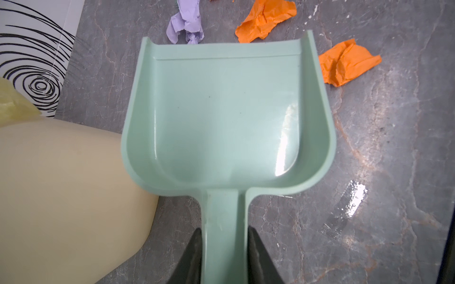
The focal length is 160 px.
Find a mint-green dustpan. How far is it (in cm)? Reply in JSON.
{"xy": [226, 110], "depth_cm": 13.4}
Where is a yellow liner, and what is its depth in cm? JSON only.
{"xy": [61, 196], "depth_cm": 13.6}
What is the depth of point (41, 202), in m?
0.123
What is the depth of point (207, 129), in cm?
13.2
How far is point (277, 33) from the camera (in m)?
0.235
